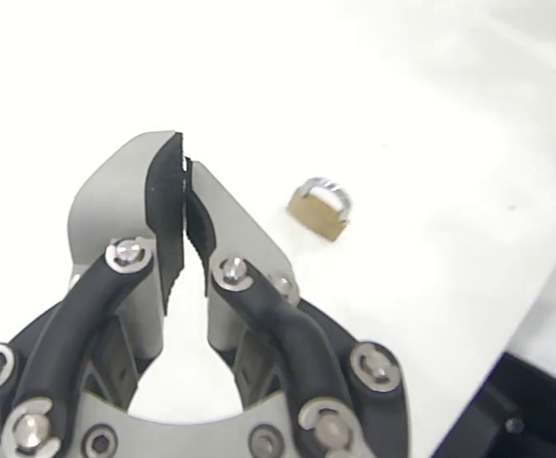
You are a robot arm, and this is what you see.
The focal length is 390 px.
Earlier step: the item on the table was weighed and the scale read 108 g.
[request] For this image, is the spot at column 554, row 319 less than 100 centimeters away from the camera? Write 1 for yes and 0 for no.
[reply] 1
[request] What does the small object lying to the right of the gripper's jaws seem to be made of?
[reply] It seems to be made of metal, with a brass-coloured body and a silvery curved bar.
[request] Judging from the image, how far is the spot at column 78, row 47 from the lock at column 321, row 210 (cm)? Answer in a sentence.
[reply] A string stretched from the spot at column 78, row 47 to the lock at column 321, row 210 would measure 30.2 centimeters.
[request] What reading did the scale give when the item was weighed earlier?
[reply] 108 g
[request] distance between the spot at column 252, row 47 and the spot at column 494, row 220 (cm)? Answer in a sentence.
[reply] The distance separating the spot at column 252, row 47 and the spot at column 494, row 220 is roughly 27.4 centimeters.
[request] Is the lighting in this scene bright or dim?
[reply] Bright
[request] please estimate depth for the spot at column 494, row 220
Answer in cm. Answer in a sentence.
[reply] The spot at column 494, row 220 lies at roughly 36.1 centimeters from the camera.
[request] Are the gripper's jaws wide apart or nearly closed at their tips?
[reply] Nearly closed
